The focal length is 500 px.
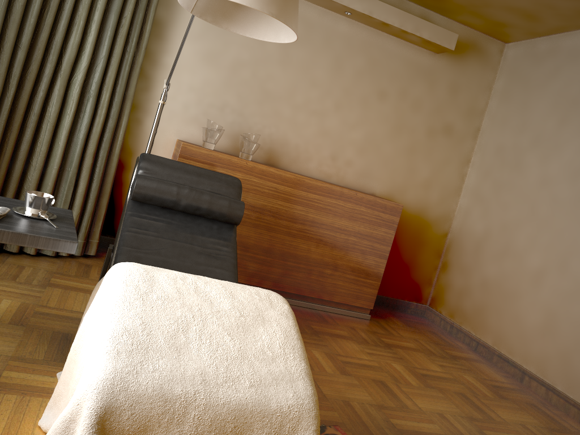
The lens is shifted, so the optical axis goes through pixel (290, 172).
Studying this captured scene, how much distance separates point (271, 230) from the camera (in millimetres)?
3421

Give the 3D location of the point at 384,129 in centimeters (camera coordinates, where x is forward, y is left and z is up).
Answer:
(408, -77, 35)

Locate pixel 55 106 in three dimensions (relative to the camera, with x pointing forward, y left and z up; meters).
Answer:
(2.85, 1.34, 0.38)

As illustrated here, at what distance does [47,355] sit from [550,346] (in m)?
2.90

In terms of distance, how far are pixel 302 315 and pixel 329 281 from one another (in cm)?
35

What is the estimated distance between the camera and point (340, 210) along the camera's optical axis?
356 centimetres

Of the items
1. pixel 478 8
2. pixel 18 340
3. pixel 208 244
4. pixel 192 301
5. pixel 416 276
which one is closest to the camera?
pixel 192 301

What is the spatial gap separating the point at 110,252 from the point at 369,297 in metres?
2.04

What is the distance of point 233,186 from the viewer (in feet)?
8.94

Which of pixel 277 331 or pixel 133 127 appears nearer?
pixel 277 331

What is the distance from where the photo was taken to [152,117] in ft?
11.6

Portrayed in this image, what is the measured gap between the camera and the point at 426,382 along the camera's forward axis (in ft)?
9.18

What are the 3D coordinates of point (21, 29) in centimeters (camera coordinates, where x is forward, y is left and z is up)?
(257, 138, 73)

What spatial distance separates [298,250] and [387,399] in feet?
4.19

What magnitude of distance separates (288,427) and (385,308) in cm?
309

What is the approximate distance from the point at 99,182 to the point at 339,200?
161cm

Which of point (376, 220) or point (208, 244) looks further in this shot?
point (376, 220)

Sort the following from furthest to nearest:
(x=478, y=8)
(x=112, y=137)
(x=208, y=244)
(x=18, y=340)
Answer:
(x=478, y=8) > (x=112, y=137) > (x=208, y=244) > (x=18, y=340)

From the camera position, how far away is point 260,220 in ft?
11.1

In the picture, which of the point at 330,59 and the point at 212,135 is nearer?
the point at 212,135

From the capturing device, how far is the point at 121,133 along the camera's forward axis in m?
3.26

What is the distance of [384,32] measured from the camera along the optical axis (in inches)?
156

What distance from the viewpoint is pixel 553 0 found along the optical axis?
3.29 m
